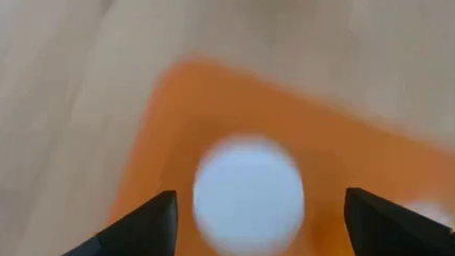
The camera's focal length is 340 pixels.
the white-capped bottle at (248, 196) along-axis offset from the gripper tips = 1.6cm
